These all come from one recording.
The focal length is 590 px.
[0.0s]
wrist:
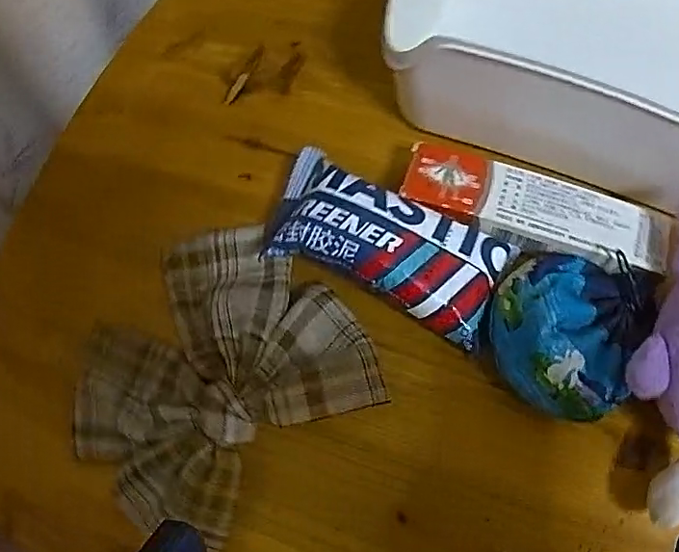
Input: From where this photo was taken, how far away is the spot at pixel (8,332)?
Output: 26.8 cm.
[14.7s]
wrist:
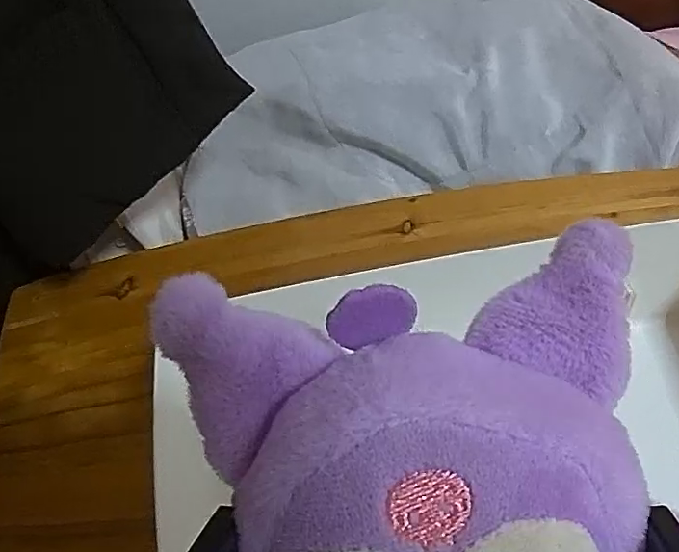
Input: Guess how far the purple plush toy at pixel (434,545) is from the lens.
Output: 8.0 cm.
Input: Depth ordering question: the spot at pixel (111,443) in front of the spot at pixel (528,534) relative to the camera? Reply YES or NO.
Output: NO.
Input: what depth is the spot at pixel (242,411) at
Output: 10.3 cm.
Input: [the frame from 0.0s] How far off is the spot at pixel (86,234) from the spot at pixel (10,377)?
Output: 8.2 cm.
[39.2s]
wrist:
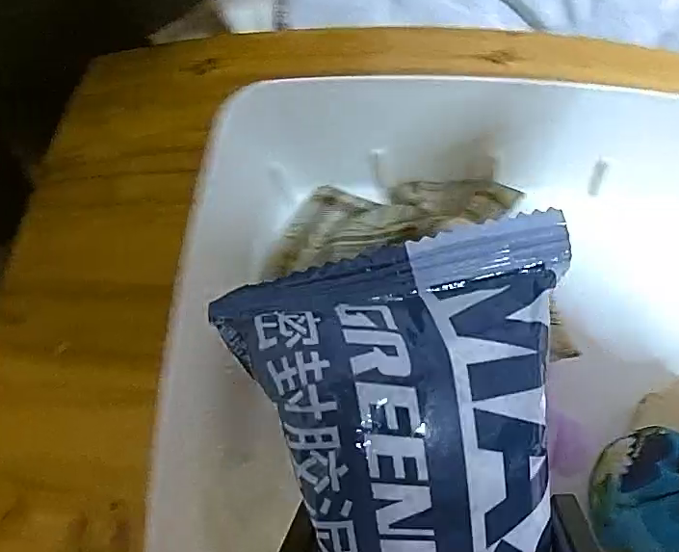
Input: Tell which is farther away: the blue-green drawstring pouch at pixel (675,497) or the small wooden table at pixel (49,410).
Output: The small wooden table.
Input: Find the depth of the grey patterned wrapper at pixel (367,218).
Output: 29.5 cm.
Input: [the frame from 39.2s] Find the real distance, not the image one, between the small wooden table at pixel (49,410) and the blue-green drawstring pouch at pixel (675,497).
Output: 32.3 cm.
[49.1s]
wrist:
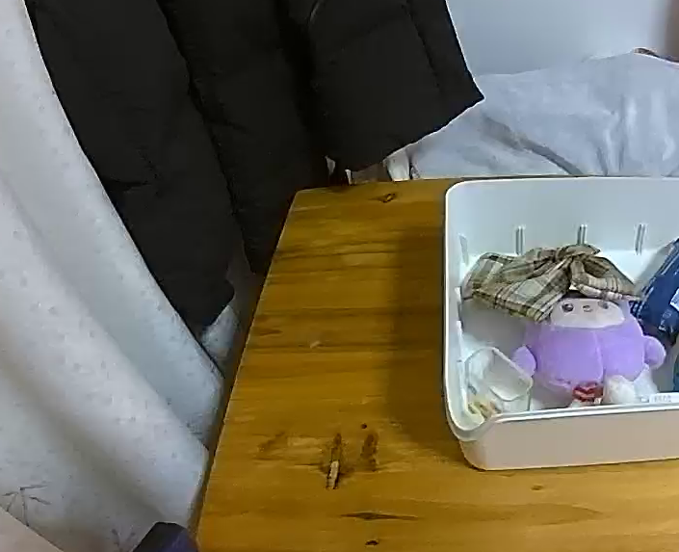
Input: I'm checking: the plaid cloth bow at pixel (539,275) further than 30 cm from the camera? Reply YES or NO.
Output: YES.
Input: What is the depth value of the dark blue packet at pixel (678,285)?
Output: 43.2 cm.
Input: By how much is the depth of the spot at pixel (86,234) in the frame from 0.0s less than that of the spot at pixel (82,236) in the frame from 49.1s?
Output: 16.1 cm.
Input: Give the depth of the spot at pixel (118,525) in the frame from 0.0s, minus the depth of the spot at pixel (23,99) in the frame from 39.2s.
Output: -15.0 cm.
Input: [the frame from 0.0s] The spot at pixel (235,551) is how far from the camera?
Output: 23.9 cm.
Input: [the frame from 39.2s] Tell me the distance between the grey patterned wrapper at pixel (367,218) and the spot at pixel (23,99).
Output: 29.7 cm.
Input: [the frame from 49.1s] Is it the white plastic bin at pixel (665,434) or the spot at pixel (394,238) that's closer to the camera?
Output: The white plastic bin at pixel (665,434).
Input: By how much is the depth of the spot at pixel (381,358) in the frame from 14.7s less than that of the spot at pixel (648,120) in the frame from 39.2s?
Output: 14.8 cm.
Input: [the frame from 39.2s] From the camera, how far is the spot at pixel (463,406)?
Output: 8.5 cm.
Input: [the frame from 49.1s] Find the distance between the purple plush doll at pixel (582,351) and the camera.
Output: 38.1 cm.
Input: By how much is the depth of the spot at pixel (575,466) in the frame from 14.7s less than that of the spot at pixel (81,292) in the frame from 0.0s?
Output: 19.7 cm.
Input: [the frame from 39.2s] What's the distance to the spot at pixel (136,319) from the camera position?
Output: 32.1 cm.
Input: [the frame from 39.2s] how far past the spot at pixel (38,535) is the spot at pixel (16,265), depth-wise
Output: 7.5 cm.
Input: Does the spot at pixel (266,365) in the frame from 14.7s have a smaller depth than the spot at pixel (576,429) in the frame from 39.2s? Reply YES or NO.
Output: YES.
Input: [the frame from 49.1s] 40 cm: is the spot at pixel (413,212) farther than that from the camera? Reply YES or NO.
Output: YES.
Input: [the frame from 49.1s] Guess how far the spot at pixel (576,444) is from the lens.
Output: 35.2 cm.
